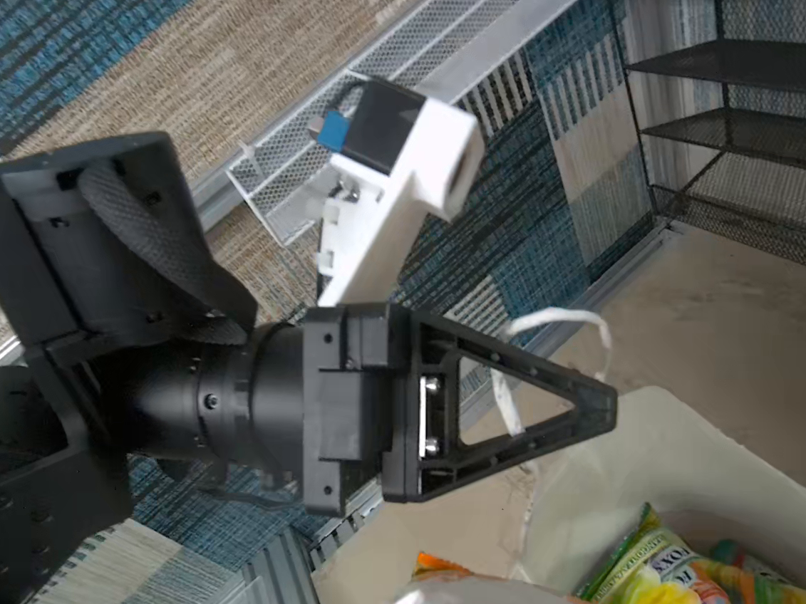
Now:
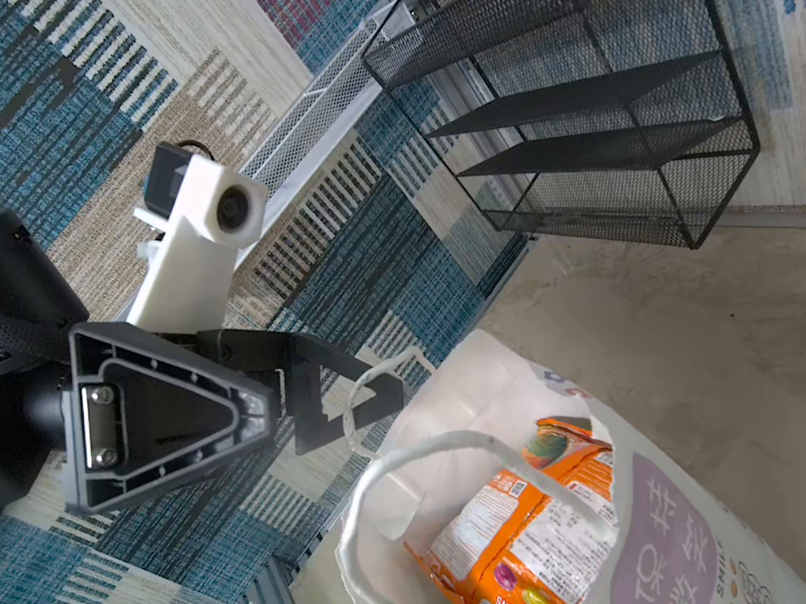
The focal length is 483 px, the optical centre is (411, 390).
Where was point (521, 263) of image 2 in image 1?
[652, 255]
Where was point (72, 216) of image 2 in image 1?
[127, 49]
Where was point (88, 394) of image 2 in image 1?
moved
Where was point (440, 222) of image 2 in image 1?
[575, 180]
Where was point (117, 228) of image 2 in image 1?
[188, 85]
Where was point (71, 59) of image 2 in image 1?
out of view
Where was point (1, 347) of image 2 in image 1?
moved
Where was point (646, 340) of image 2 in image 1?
out of view
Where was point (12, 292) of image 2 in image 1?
moved
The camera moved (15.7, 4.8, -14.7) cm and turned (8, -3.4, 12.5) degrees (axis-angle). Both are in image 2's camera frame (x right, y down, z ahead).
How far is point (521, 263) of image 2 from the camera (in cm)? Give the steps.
In image 1: (652, 255)
Lens distortion: small, but non-square pixels can throw off triangulation
Depth by eye ≈ 84.0 cm
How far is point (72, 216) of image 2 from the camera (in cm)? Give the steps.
In image 1: (127, 49)
Lens distortion: small, but non-square pixels can throw off triangulation
Depth by eye ≈ 57.3 cm
